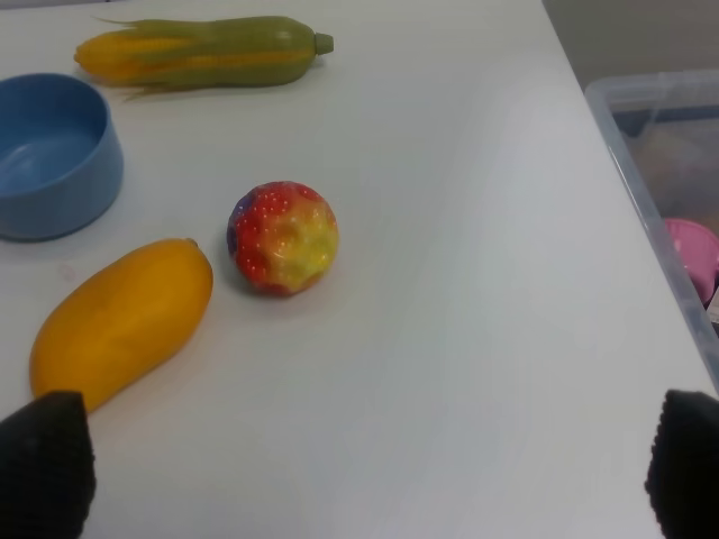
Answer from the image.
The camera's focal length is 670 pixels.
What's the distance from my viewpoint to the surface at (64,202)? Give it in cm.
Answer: about 44 centimetres
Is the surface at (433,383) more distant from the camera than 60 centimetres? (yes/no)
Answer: no
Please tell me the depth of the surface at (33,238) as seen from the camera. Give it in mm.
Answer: about 459 millimetres
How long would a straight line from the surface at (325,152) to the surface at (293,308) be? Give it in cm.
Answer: about 14 centimetres
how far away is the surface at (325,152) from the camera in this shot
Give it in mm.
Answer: about 515 millimetres
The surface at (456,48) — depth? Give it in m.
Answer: about 0.59 metres
